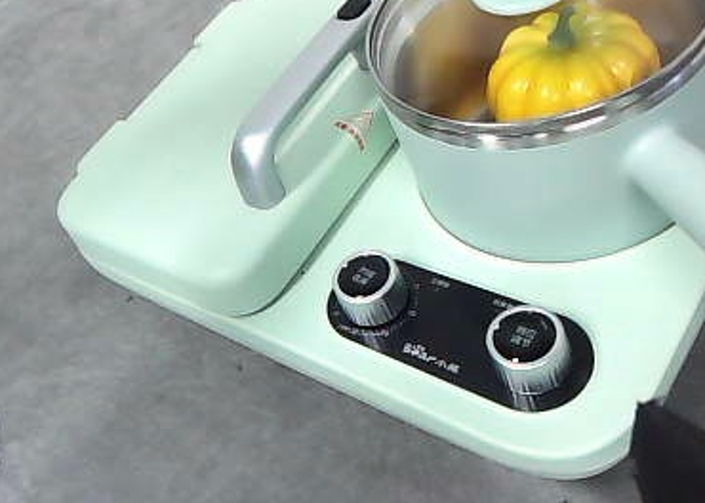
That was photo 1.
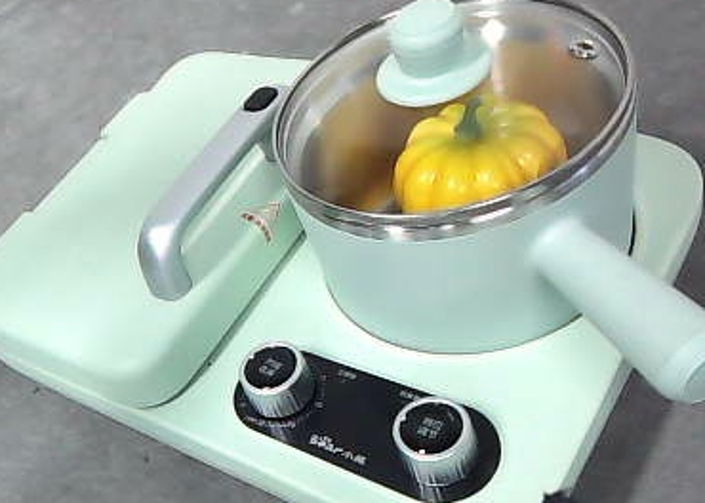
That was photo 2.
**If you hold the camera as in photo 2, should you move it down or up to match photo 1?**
down

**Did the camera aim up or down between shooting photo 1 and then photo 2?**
up

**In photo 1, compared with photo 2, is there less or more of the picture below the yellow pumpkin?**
more

